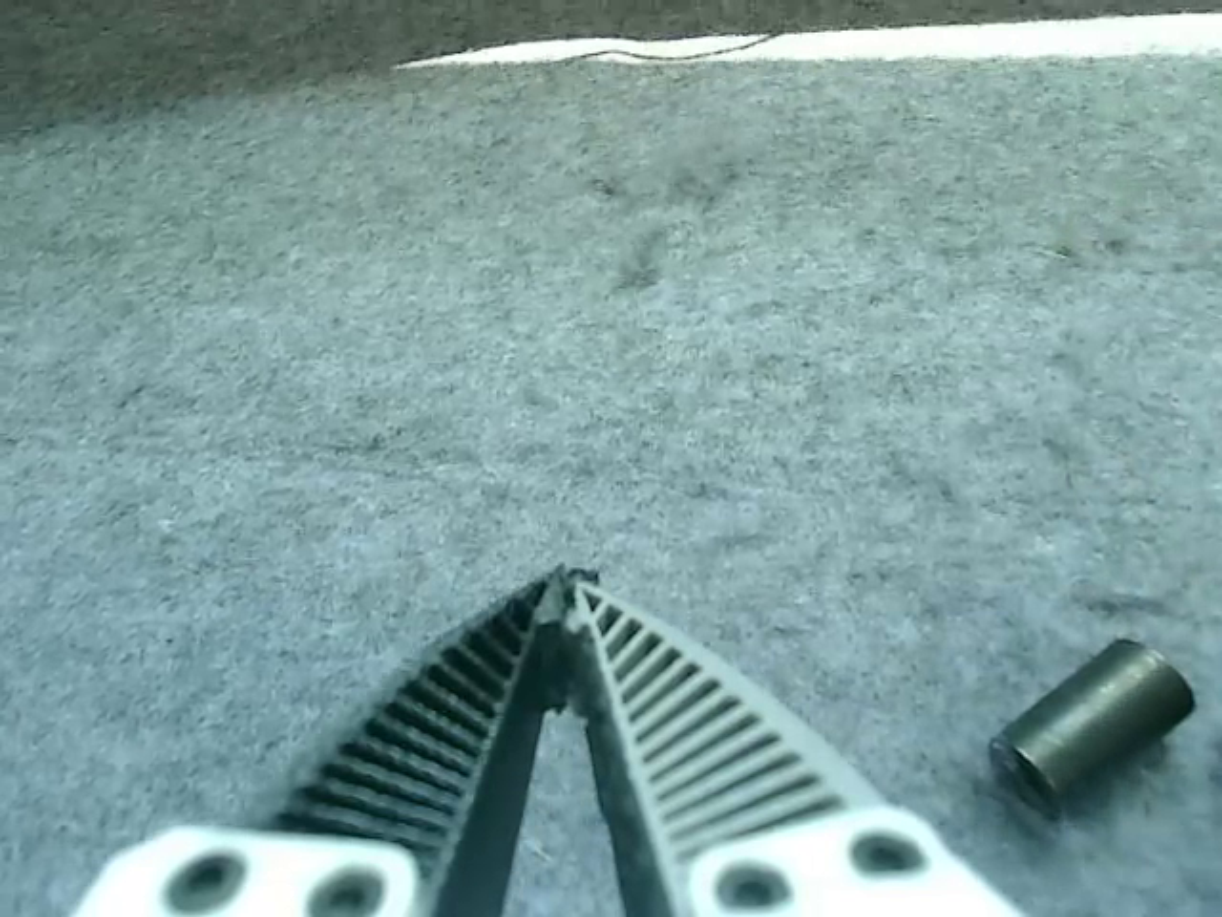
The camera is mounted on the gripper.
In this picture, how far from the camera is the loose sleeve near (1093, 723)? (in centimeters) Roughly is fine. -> Roughly 16 cm.
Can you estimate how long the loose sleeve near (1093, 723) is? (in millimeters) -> It's about 37 mm long.
